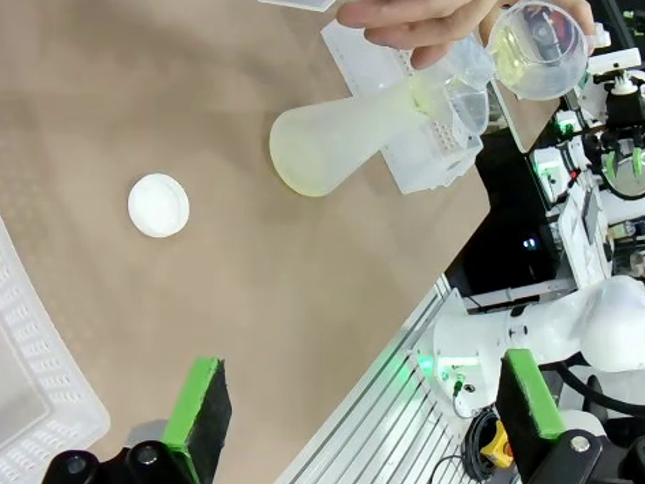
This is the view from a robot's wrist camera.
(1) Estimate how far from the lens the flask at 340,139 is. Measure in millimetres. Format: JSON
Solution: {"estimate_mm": 482}
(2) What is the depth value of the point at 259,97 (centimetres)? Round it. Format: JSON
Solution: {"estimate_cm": 54}
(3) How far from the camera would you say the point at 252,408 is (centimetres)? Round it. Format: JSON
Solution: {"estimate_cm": 43}
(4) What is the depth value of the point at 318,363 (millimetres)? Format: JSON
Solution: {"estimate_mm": 501}
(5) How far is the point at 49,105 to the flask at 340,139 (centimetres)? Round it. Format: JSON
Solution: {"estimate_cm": 27}
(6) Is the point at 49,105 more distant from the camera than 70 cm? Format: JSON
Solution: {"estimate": false}
